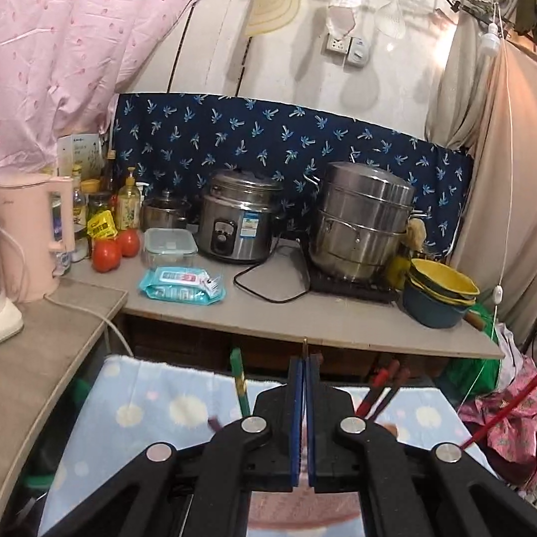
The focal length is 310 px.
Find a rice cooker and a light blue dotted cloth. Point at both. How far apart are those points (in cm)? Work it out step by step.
Rice cooker: at (241, 208), depth ≈ 83.7 cm
Light blue dotted cloth: at (138, 405), depth ≈ 39.3 cm
Difference across the image ≈ 40.3 cm
Depth difference = 83.7 - 39.3 = 44.4 cm
Straight-line distance = sqrt(difference across the image^2 + depth difference^2) = sqrt(40.3^2 + 44.4^2) = 60.0 cm
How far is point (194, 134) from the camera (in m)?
0.982
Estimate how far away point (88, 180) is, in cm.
84.6
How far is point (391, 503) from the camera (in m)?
0.049
